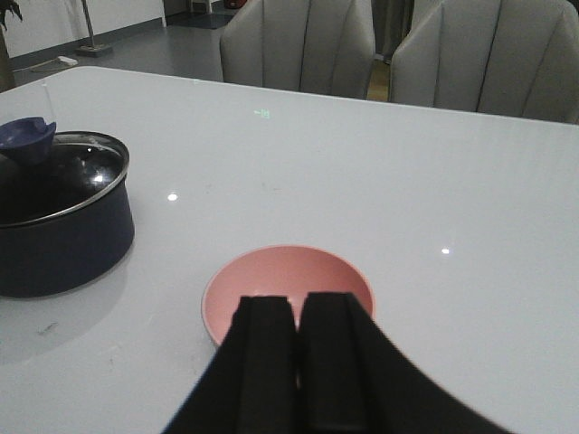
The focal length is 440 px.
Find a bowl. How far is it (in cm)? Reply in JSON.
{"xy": [292, 271], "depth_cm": 41.3}
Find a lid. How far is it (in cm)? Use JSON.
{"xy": [85, 165], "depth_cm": 45.8}
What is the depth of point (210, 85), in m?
0.981
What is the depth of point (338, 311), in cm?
10.3
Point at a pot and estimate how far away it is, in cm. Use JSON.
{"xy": [67, 228], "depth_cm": 39.9}
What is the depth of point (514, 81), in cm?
116.1
